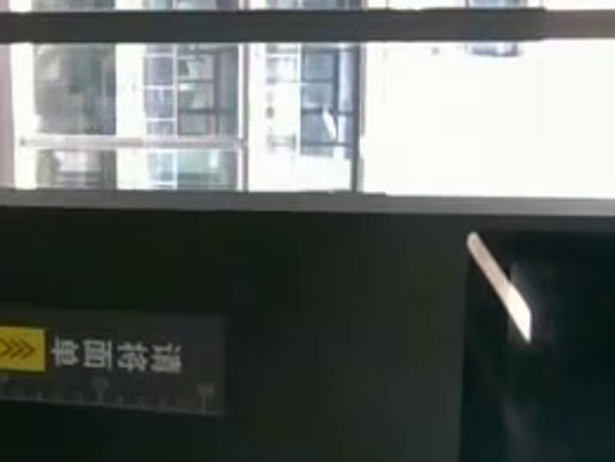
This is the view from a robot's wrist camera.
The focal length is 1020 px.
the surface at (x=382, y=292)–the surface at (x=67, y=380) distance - 14.3 cm
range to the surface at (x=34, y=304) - 44.8 cm
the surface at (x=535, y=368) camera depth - 46.4 cm
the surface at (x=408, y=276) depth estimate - 45.3 cm
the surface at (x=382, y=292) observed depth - 45.4 cm
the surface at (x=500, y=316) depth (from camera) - 45.8 cm
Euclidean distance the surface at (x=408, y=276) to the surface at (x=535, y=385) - 6.9 cm
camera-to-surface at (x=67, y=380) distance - 45.7 cm
